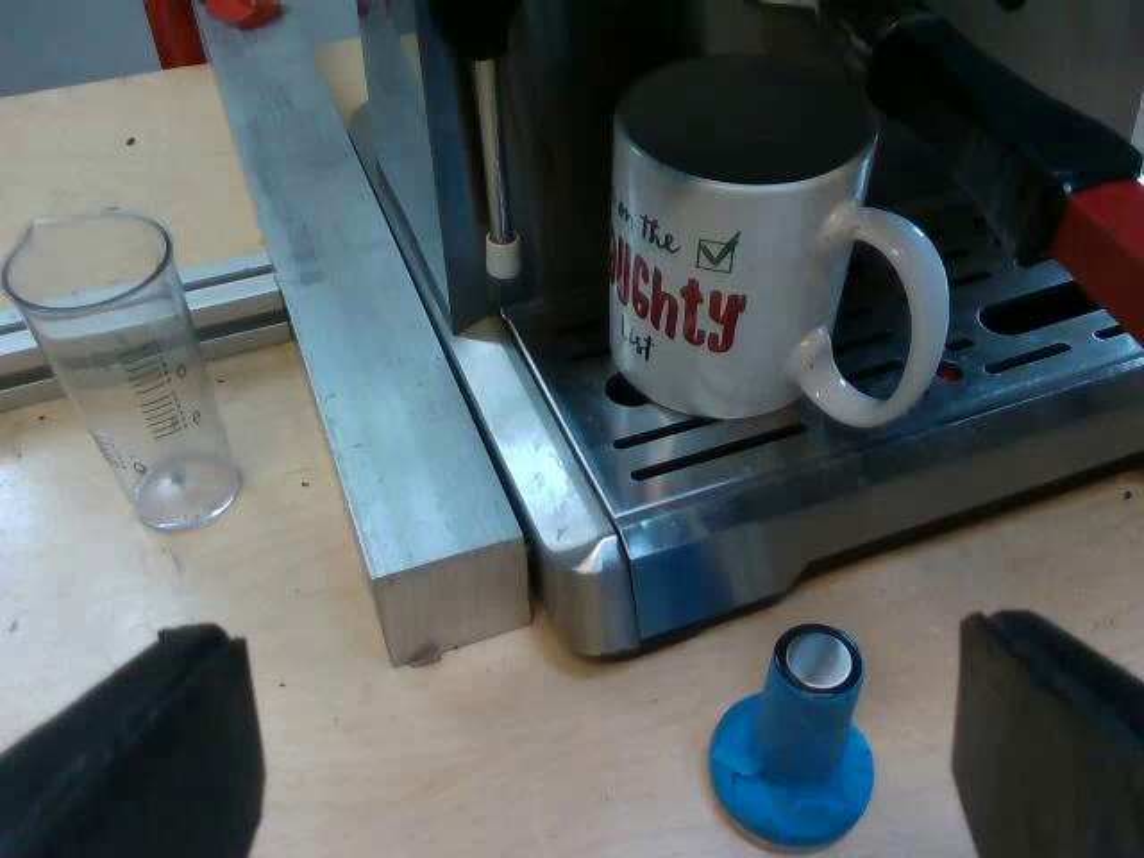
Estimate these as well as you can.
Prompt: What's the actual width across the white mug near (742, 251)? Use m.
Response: 0.100

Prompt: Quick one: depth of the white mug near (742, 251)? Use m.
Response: 0.324

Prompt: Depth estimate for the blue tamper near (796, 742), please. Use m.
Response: 0.310

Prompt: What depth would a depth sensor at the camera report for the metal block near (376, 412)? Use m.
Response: 0.391

